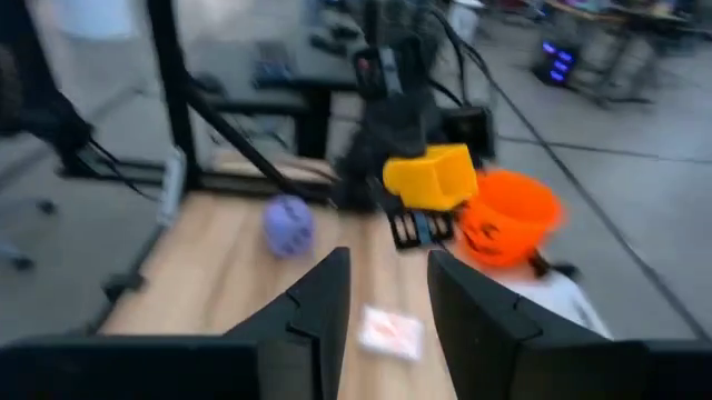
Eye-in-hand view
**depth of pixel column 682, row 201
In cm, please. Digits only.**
277.4

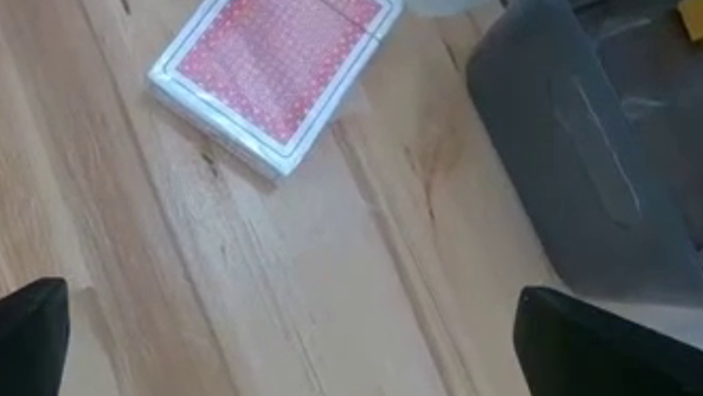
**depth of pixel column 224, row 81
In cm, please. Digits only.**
26.0

